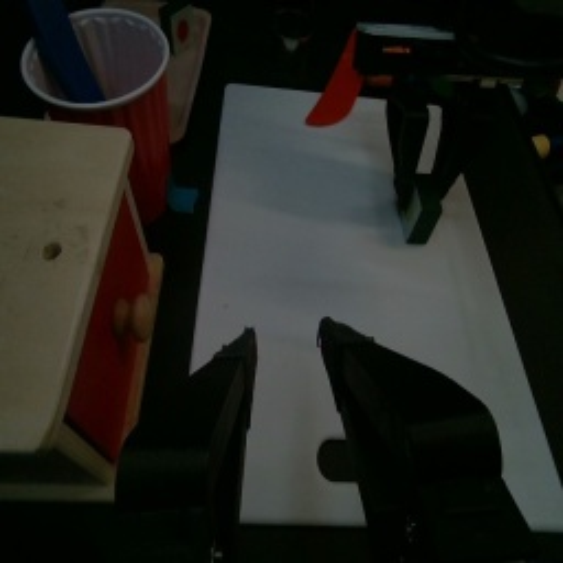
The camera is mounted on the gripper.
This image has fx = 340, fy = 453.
[request] is the red knife blade at (341, 93) closer than 27cm to the camera
[reply] Nope.
[request] how far away is the blue knife at (71, 49) from the camera in this shot
[reply] 24.5cm, roughly.
[request] Distance from camera: which is greater, the surface at (31, 144) or the surface at (306, 366)?
[reply] I'd go with the surface at (306, 366).
[request] Along the viewing direction, how far away is the surface at (141, 137)?
[reply] Roughly 24.6cm from the viewpoint.
[request] Estimate the distance that separates the red knife blade at (341, 93) and the surface at (31, 144).
[reply] Approximately 33.9cm.
[request] Camera distance of the surface at (396, 163)?
[reply] It's about 30.3cm away.
[request] Compare the surface at (148, 469) with the surface at (137, 271): which one is closer to the camera?
[reply] It's the surface at (148, 469).
[request] Camera distance of the surface at (273, 62)?
[reply] Depth: 45.1cm.
